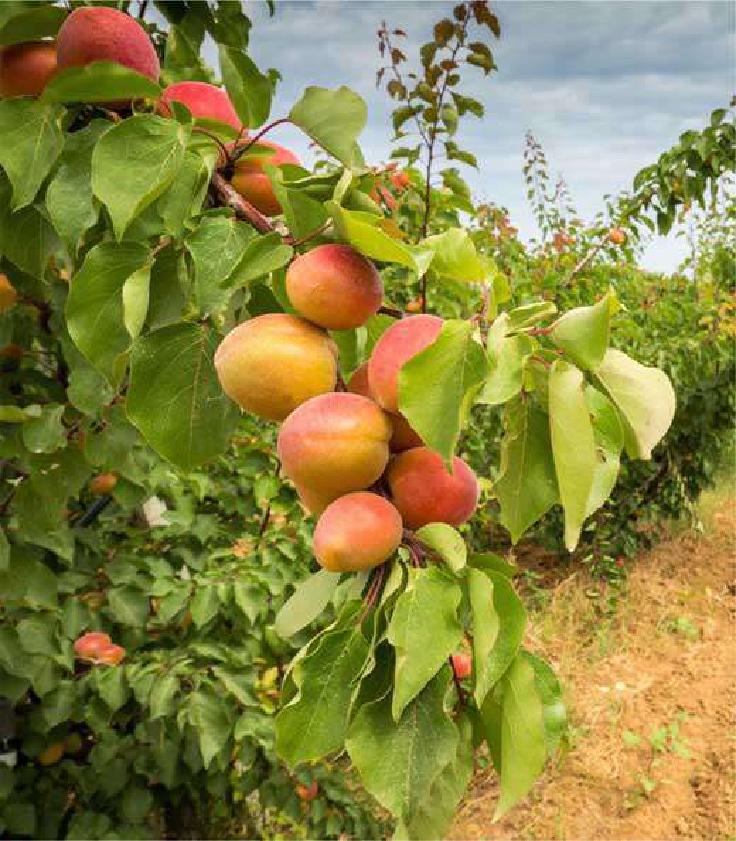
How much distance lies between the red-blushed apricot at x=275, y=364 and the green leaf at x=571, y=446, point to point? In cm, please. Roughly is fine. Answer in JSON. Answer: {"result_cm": 13}
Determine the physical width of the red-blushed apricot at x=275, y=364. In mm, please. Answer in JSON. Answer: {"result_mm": 47}
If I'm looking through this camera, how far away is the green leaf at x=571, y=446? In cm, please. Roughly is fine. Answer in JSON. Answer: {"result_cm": 48}
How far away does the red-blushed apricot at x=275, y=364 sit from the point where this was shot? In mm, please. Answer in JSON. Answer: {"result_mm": 516}
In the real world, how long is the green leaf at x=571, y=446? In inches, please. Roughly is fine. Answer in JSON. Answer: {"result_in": 3}
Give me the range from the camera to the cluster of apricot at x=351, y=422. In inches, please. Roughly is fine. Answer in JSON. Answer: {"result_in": 20}
